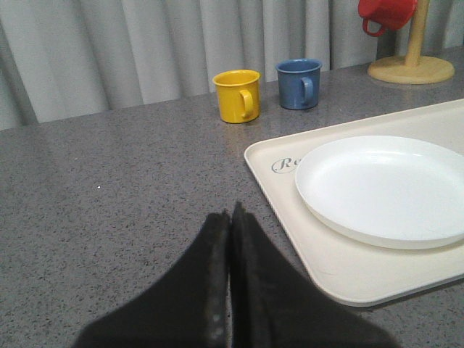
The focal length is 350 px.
With the gripper camera view in mind, would the yellow mug be narrower than 10 cm? yes
Which way along the image's horizontal axis does the white plate seen at (387, 191) need to go to meet the yellow mug? Reply with left or right. left
Moving the white plate seen at (387, 191) toward the yellow mug: up or down, as seen in the picture? up
How does the yellow mug compare with the white plate seen at (387, 191) in distance from the camera? Answer closer or farther. farther
